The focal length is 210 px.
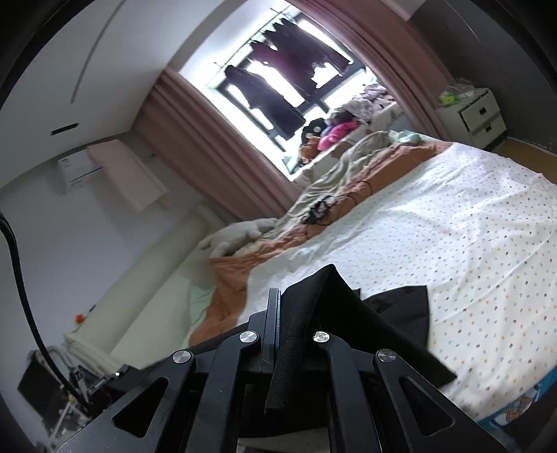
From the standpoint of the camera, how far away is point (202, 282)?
157.1cm

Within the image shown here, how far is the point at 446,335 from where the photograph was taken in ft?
0.814

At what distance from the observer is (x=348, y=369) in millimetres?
62

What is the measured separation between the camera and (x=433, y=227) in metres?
0.464

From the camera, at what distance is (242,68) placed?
1.872 meters

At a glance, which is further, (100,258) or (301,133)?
(301,133)

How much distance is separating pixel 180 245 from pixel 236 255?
670mm

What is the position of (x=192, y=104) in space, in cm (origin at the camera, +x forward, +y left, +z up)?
(152.8, 79.7, 121.0)

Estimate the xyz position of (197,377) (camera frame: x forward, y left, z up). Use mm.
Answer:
(62, 30, -49)

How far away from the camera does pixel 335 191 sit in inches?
44.61

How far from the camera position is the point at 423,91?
1046 millimetres

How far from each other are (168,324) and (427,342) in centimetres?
144.2

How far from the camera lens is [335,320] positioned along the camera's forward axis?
0.127 meters

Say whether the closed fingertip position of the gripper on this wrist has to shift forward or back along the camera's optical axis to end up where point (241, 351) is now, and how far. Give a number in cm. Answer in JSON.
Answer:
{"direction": "back", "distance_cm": 5.6}

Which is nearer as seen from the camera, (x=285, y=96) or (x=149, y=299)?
(x=149, y=299)

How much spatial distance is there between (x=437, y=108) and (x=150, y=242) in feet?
8.140

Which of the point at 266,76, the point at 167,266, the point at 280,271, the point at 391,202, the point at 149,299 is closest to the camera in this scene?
the point at 391,202

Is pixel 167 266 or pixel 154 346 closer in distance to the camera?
pixel 154 346

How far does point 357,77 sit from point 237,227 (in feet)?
7.122

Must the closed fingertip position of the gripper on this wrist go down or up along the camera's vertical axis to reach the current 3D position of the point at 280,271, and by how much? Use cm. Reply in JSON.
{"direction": "down", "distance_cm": 12.0}

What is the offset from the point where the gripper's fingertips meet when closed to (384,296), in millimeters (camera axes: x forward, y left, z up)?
(311, -231, -91)

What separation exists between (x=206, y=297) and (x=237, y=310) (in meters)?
0.425

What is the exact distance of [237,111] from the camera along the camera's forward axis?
2.352 metres

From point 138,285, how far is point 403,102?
233.0cm

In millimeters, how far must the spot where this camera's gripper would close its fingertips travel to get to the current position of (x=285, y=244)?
1021

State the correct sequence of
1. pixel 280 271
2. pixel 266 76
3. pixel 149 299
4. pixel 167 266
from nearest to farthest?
pixel 280 271 < pixel 149 299 < pixel 167 266 < pixel 266 76

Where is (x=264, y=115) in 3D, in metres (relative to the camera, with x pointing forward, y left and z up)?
(1.856, 0.170, 1.211)
